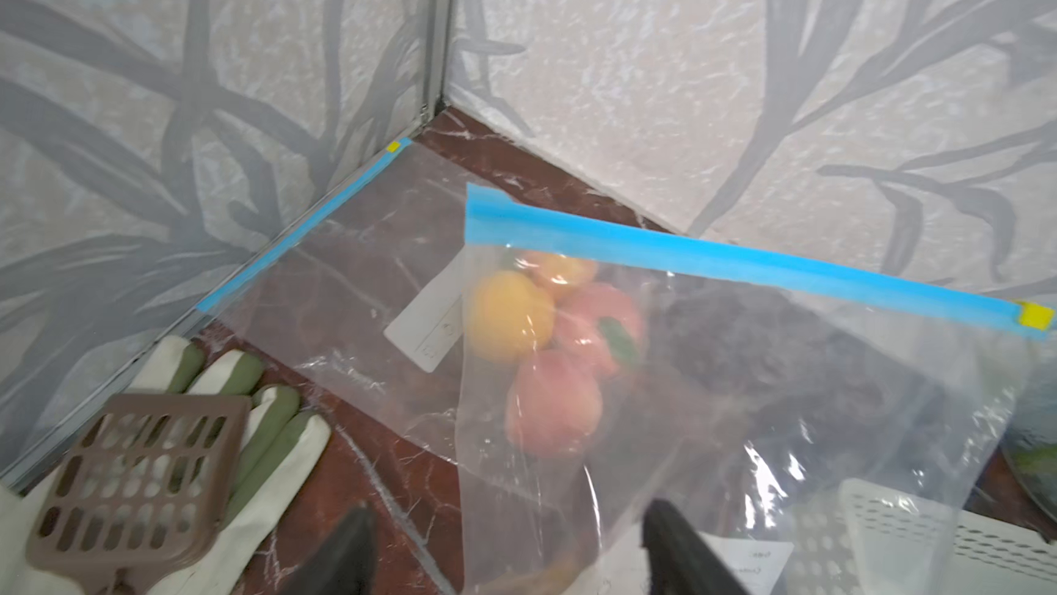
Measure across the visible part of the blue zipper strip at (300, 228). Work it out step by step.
Physical size ≈ 26.1 cm
Opposite edges: (201, 311), (409, 139)
Size in pixels = √((409 - 201)² + (311 - 139)²) = 270 px
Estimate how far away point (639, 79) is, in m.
0.452
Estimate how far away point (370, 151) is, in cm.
51.7
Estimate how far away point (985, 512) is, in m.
0.413
